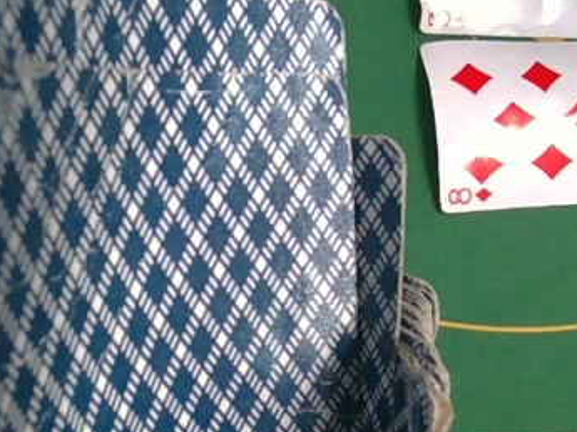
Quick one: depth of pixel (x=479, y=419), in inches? 8.7 inches
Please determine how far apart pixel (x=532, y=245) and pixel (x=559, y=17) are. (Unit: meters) 0.084 meters
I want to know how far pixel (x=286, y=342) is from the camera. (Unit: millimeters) 59 millimeters
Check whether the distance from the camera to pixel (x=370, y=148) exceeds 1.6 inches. Yes
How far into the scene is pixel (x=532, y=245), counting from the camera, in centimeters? 23.3 centimeters
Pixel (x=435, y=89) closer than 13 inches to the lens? Yes
